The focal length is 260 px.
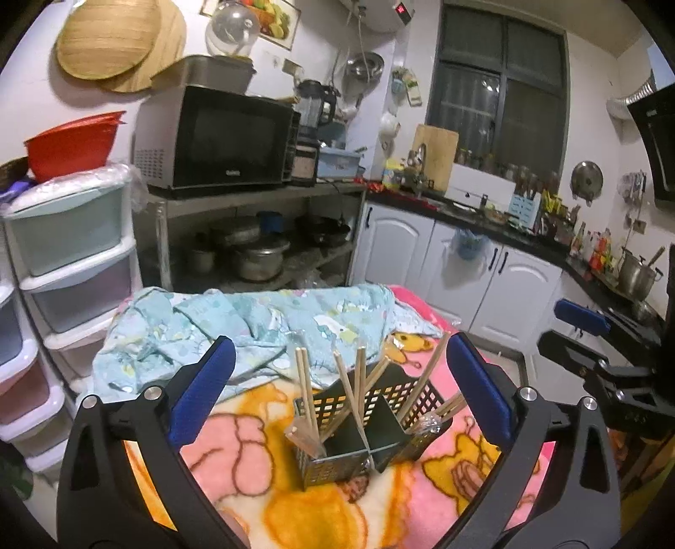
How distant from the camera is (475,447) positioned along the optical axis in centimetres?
31.0

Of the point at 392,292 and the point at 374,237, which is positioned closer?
the point at 392,292

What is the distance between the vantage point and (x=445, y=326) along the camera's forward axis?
24.97 inches

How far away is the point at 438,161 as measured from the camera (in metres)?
1.676

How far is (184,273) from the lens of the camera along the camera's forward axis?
2.851ft

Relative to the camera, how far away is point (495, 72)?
52.37 inches

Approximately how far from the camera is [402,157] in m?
1.822

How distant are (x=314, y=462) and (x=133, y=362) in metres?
0.344

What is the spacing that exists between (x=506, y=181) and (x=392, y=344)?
65.40 inches

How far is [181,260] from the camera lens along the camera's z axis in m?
0.837

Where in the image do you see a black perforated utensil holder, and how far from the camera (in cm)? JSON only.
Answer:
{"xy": [371, 427], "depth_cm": 30.0}

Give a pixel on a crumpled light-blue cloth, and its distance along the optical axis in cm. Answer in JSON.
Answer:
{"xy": [253, 330], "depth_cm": 42.9}

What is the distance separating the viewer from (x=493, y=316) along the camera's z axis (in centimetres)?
132.1

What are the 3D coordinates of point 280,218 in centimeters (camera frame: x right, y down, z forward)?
(-25.4, -22.7, 113.7)

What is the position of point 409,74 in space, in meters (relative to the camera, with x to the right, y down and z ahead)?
(0.534, -1.426, 1.463)

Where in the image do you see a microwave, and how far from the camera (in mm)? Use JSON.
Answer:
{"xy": [215, 139], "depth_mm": 546}

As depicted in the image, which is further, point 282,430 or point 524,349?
point 524,349

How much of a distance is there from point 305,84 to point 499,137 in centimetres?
155.1

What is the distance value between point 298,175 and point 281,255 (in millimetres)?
309

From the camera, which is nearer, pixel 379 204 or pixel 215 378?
pixel 215 378

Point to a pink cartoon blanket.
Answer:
[321, 507]
